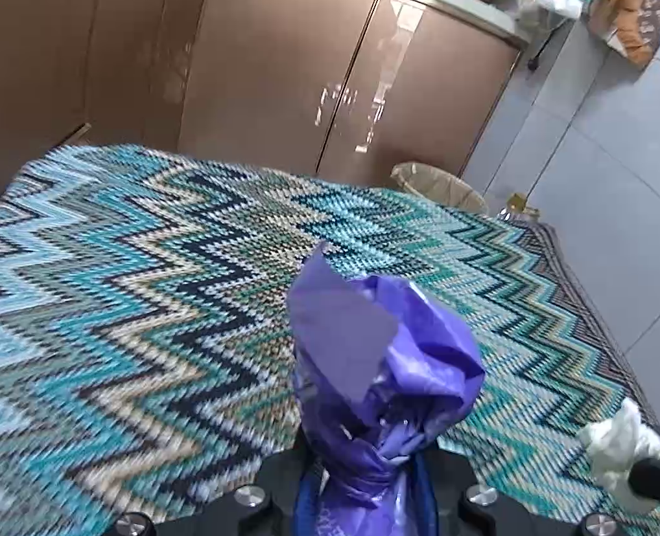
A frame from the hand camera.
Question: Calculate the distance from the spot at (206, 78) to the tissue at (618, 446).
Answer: 120.4 centimetres.

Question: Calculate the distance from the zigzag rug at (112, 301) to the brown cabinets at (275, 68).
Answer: 99.9 centimetres.

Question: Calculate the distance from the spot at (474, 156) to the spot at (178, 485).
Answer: 125.5 centimetres.

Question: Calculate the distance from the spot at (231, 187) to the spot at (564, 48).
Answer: 97.6 centimetres.

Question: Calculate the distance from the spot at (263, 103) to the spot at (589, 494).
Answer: 116.4 centimetres.

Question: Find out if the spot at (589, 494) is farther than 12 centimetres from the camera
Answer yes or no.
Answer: Yes.

